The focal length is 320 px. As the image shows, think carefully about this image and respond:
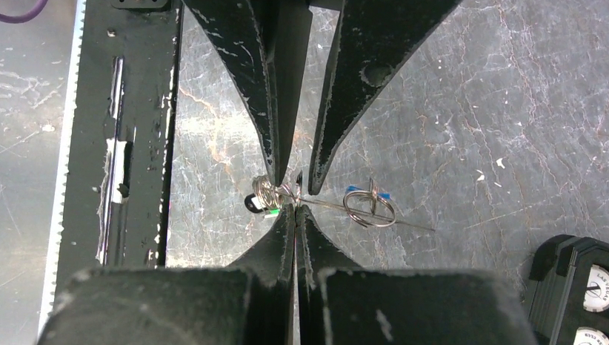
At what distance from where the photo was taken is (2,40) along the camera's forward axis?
14.90 inches

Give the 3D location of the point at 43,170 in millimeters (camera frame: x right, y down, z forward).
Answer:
(-298, -3, 357)

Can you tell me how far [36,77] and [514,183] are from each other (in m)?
0.55

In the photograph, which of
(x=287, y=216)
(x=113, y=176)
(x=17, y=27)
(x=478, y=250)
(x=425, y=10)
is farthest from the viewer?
(x=17, y=27)

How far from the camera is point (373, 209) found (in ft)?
1.09

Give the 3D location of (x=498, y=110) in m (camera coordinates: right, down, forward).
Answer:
(0.203, -0.064, 0.337)

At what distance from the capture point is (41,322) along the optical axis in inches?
13.31

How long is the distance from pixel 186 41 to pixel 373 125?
235 mm

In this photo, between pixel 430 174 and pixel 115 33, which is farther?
pixel 115 33

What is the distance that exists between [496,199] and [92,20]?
19.50 inches

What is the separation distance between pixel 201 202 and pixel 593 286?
37.2cm

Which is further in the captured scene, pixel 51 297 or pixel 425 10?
pixel 51 297

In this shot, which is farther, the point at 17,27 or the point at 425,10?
the point at 17,27

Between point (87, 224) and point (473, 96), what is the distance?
0.44m

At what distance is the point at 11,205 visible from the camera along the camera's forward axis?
0.35 metres

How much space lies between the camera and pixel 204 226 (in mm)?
342

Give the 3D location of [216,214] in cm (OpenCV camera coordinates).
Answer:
(-9.5, 4.5, 34.3)

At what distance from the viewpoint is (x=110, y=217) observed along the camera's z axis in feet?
1.15

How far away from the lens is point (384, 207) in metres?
0.33

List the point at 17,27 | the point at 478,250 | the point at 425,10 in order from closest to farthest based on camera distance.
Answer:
the point at 425,10 < the point at 478,250 < the point at 17,27

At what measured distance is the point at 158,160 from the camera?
1.160ft

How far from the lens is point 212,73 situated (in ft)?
1.18

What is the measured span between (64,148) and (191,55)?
181 mm
